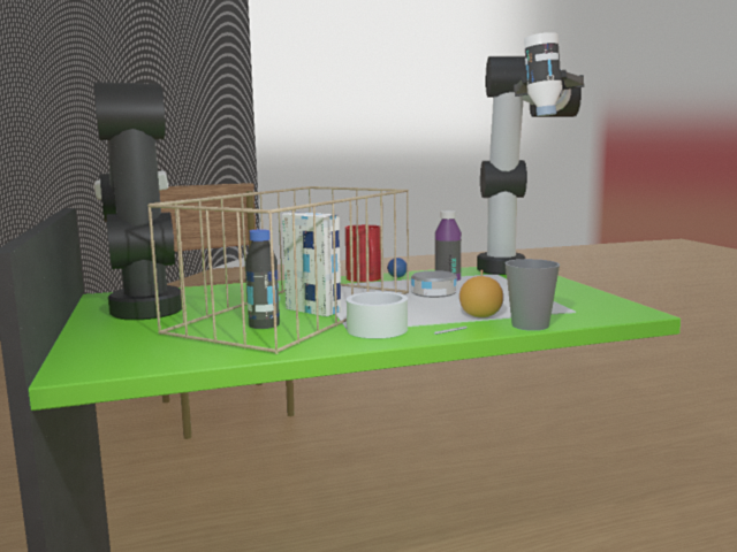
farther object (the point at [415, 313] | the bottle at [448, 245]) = bottle at [448, 245]
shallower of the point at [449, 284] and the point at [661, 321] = point at [661, 321]
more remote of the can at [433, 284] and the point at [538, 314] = can at [433, 284]
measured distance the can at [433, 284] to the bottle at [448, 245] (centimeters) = 15.4
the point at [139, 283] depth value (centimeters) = 111.3
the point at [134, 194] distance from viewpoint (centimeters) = 108.5
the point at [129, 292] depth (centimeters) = 111.9
